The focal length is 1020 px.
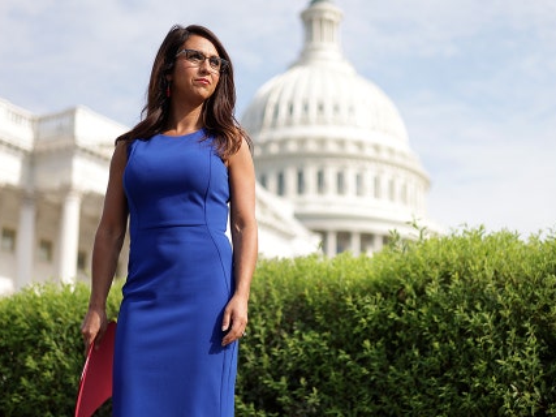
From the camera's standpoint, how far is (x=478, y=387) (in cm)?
1159

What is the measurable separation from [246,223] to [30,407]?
11.1 metres

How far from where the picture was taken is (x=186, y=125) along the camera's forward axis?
5301 millimetres

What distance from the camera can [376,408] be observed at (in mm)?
12403

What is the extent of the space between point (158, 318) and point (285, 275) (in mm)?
9512

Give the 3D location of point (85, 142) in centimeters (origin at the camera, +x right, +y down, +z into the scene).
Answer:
(-935, -320, 5024)

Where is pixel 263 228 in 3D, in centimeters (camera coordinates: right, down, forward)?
(-95, 134, 6812)

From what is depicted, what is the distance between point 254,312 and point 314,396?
1.69 metres

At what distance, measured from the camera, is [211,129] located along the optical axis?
5.22 metres

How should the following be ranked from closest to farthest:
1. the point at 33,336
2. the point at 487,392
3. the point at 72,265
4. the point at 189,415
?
the point at 189,415 → the point at 487,392 → the point at 33,336 → the point at 72,265

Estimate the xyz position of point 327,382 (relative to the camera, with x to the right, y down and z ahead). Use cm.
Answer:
(63, 221, 1301)

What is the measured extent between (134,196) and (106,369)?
3.02ft

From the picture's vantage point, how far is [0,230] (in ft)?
174

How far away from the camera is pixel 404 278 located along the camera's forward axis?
12.8m

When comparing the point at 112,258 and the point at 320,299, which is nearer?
the point at 112,258

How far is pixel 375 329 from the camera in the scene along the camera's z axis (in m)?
12.8

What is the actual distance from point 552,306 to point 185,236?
7354 mm

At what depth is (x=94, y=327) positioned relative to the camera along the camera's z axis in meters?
5.14

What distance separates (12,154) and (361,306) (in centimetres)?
3955

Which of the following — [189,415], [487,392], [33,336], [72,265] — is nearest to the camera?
[189,415]

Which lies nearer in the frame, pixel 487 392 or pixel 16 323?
pixel 487 392

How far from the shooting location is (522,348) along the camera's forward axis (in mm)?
11501

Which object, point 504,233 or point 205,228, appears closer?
point 205,228
